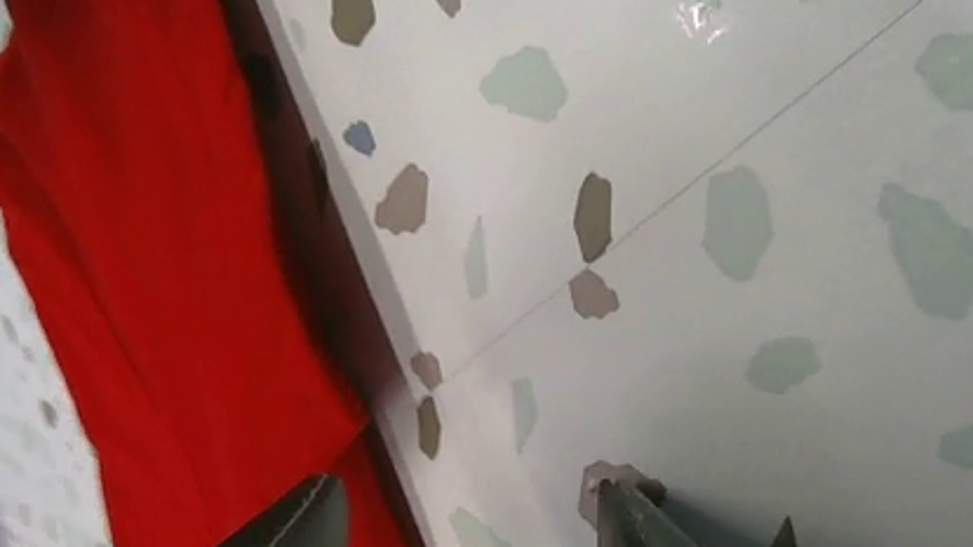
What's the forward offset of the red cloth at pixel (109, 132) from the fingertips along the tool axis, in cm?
approx. 12.1 cm

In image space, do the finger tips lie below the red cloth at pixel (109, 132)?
yes

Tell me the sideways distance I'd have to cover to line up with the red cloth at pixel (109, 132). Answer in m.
0.099 m left

